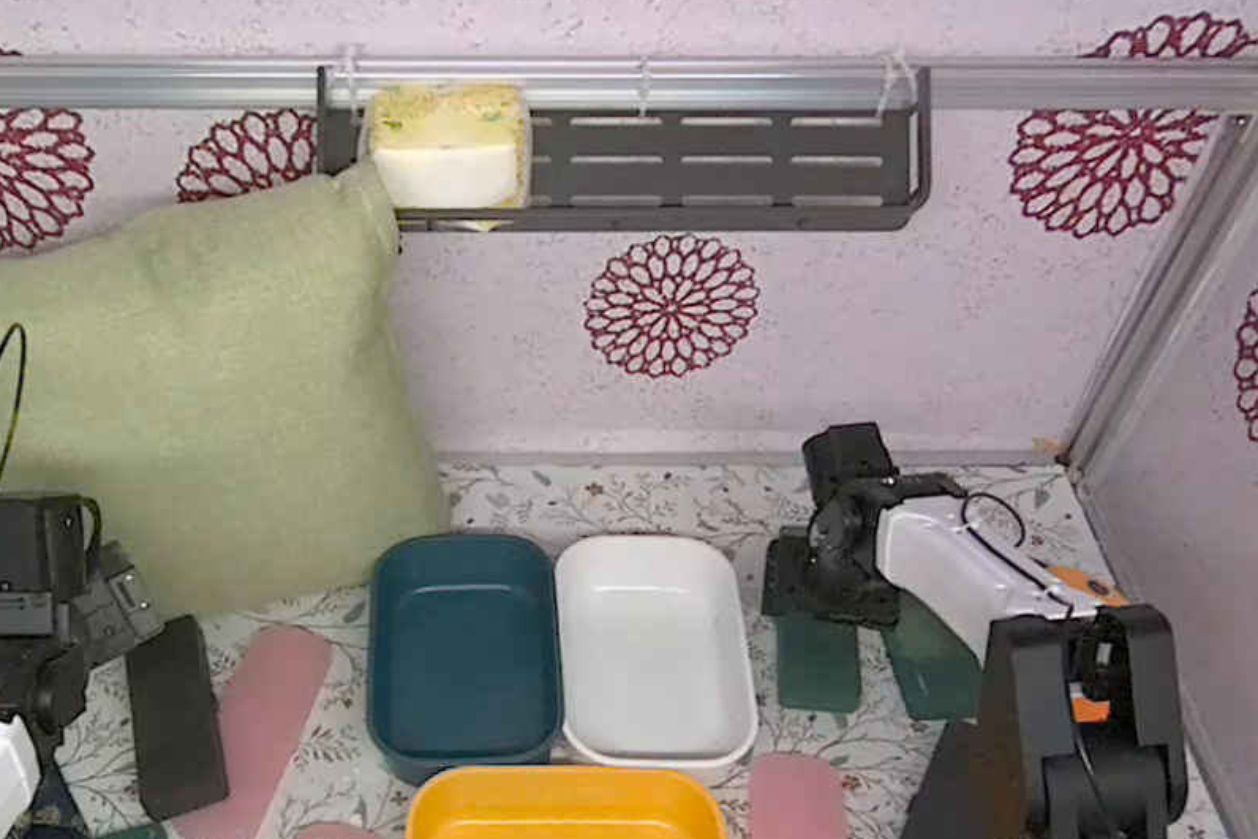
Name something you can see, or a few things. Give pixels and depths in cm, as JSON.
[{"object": "yellow white sponge", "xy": [449, 144], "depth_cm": 91.7}]
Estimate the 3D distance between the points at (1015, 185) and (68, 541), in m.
0.882
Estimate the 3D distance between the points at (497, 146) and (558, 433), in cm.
40.1
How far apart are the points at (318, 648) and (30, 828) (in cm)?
29.0
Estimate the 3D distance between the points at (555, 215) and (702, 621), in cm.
39.8
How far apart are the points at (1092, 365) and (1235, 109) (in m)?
0.285
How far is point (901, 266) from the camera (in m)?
1.117
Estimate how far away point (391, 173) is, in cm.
93.1
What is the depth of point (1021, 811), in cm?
63.2
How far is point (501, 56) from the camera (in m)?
0.946
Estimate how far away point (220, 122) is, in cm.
99.6
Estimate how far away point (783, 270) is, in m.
1.120
